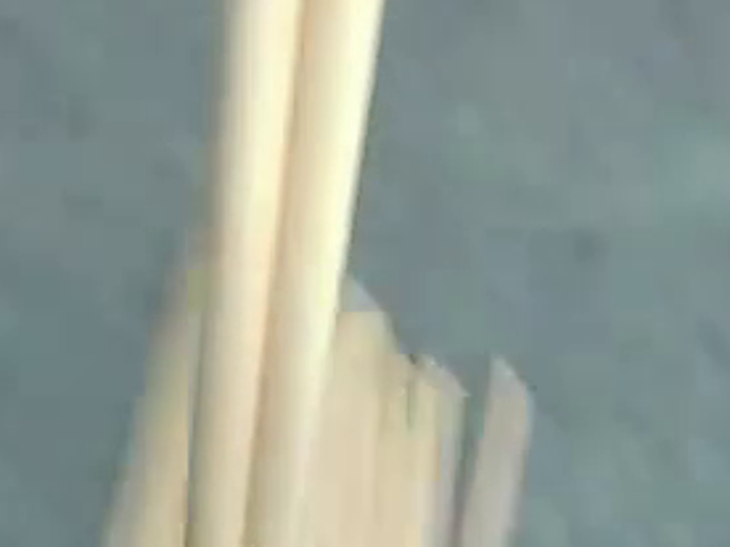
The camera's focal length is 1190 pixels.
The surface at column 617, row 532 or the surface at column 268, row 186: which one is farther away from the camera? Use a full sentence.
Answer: For the surface at column 617, row 532 versus the surface at column 268, row 186, the deeper object is the surface at column 617, row 532.
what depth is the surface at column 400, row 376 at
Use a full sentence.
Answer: The distance between the camera and the surface at column 400, row 376 comes out to 345 mm.
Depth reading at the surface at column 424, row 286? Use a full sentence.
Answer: The surface at column 424, row 286 is at a depth of 358 mm.
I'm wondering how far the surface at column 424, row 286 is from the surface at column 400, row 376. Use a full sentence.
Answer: A string stretched from the surface at column 400, row 376 to the surface at column 424, row 286 would measure 30 mm.
